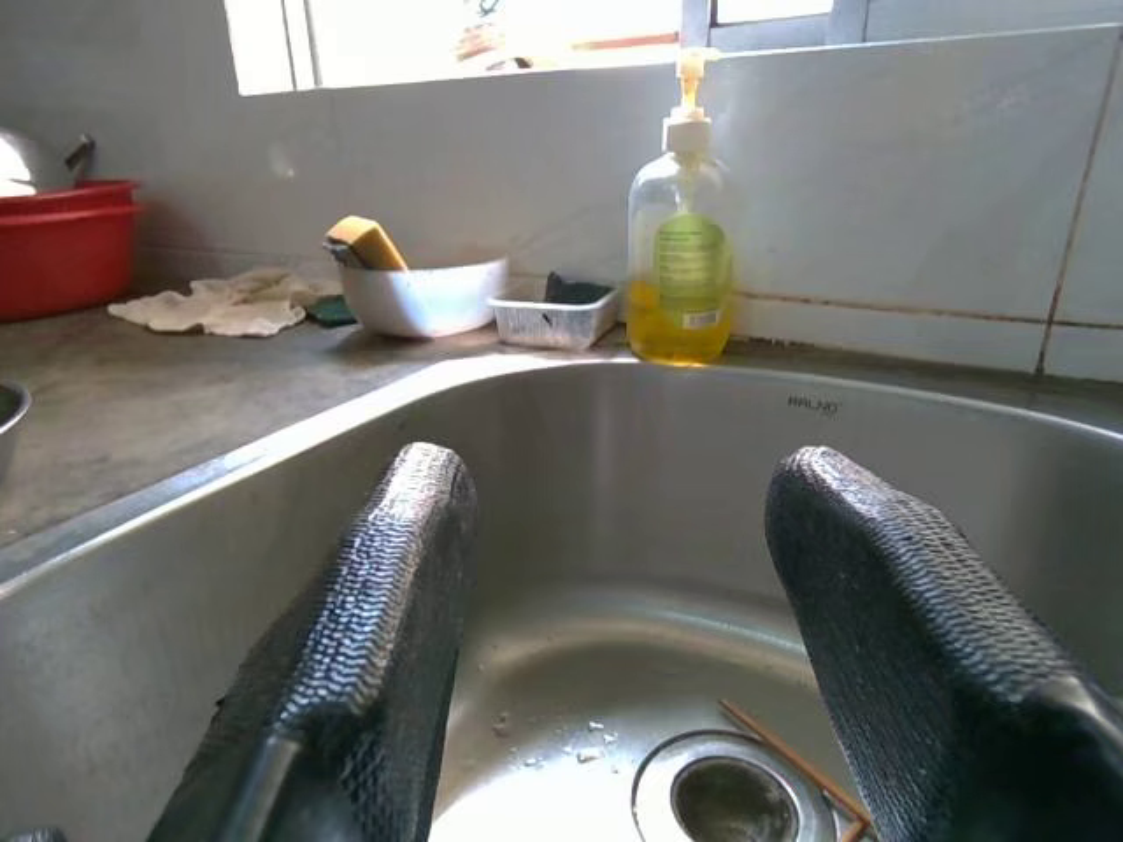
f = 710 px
Input: The bowl near (411, 302) — how long is it? Answer in cm. Tell me briefly.
Output: 10.6 cm end to end.
Input: How far away from the viewer does the drain near (711, 784) sit? Answer in cm. Tell me briefly.
Output: 39.8 cm.
Input: How wide does the bowl near (411, 302) measure? Answer in cm. Tell me briefly.
Output: Best guess: 5.1 cm.
Input: how far the drain near (711, 784) from the bowl near (411, 302)
Answer in cm. Tell me briefly.
Output: ~35.6 cm
